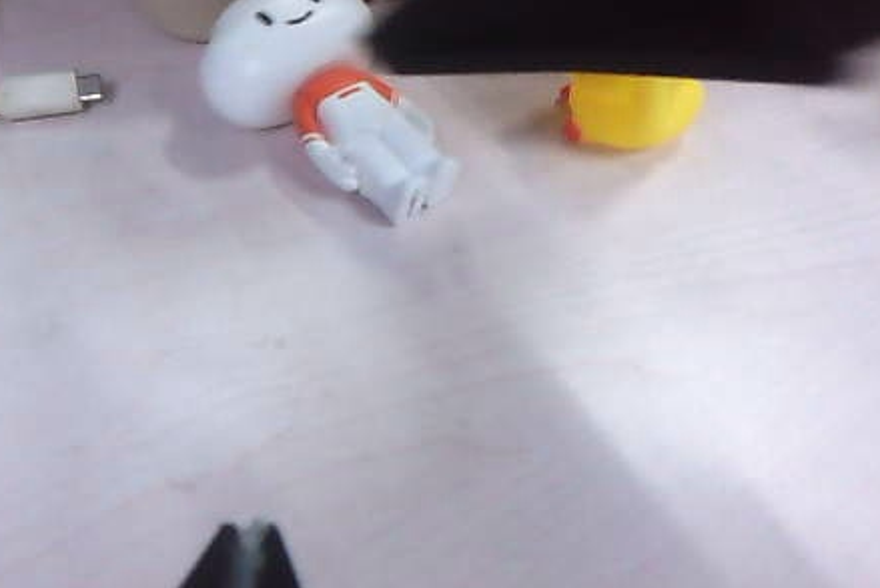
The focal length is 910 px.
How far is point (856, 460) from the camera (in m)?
0.200
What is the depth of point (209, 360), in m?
0.217
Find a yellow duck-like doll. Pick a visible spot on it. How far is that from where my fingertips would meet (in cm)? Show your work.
Where the fingertips would meet: at (252, 556), depth: about 9.5 cm
Yellow duck-like doll: at (612, 109), depth: about 25.2 cm
Forward = object depth - fingertip depth = 25.2 - 9.5 = 15.7 cm
Right of the fingertips: about 8.4 cm
Down from the fingertips: about -6.1 cm
Straight-line distance = sqrt(forward^2 + right^2 + down^2) = sqrt(15.7^2 + 8.4^2 + (-6.1)^2) = 18.8 cm
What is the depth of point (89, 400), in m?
0.210
